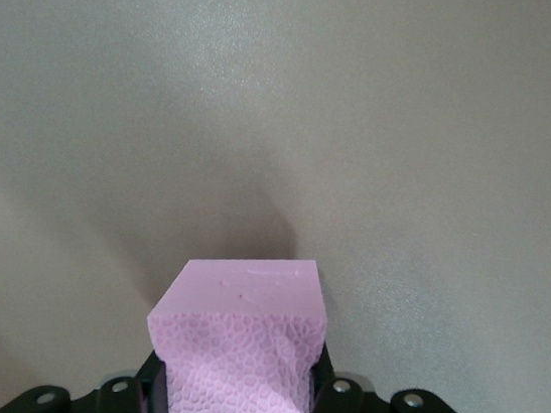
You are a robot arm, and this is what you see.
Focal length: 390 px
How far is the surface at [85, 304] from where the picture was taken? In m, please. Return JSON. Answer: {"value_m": 0.207}
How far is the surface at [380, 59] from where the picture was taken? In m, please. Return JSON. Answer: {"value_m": 0.192}
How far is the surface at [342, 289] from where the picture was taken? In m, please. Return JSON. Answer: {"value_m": 0.207}
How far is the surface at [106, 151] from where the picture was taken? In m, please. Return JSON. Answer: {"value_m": 0.197}
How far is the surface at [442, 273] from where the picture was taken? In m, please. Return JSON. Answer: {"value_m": 0.206}
